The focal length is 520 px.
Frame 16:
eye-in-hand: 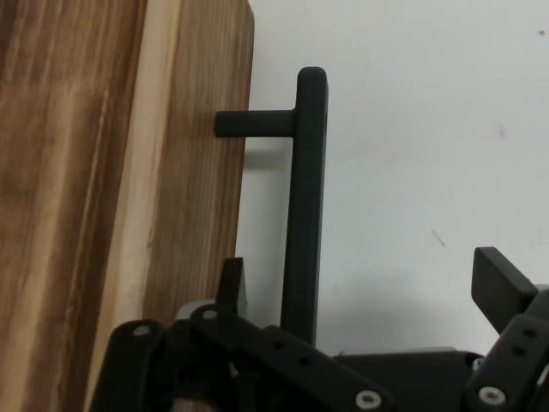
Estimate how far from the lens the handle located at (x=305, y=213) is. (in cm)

About 23.1 cm

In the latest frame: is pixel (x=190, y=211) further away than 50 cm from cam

No

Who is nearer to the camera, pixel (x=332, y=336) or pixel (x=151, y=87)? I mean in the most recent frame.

Pixel (x=151, y=87)

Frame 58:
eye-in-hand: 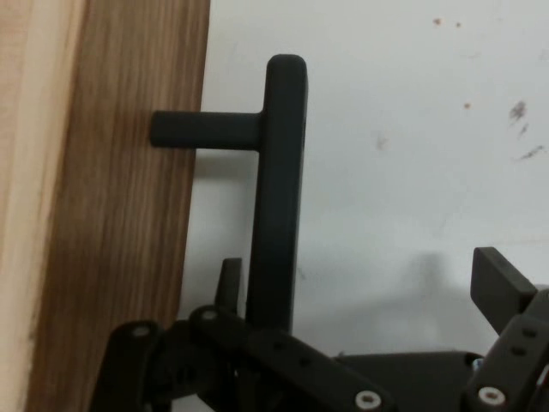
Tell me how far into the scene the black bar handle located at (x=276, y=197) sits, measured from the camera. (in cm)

About 17.3 cm

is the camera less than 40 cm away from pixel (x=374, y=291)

Yes

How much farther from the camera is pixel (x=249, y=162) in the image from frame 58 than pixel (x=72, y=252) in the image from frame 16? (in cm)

6.6 cm

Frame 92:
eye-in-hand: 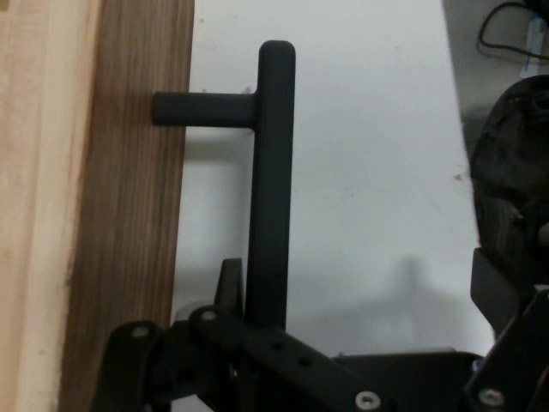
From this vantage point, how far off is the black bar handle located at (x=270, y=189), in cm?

About 17.7 cm

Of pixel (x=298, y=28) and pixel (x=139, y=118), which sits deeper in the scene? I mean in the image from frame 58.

Pixel (x=298, y=28)

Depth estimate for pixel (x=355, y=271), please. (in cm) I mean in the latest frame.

About 24.4 cm

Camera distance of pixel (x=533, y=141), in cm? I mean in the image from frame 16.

About 27.8 cm

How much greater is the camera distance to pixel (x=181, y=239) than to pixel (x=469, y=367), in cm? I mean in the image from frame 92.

About 14.2 cm

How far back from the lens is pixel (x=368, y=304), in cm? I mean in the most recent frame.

About 24.0 cm

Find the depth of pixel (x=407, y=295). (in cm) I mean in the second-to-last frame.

About 21.7 cm

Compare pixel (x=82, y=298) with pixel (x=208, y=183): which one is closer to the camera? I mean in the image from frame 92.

Pixel (x=82, y=298)

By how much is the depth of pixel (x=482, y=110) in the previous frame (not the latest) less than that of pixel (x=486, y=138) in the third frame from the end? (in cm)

5.3 cm

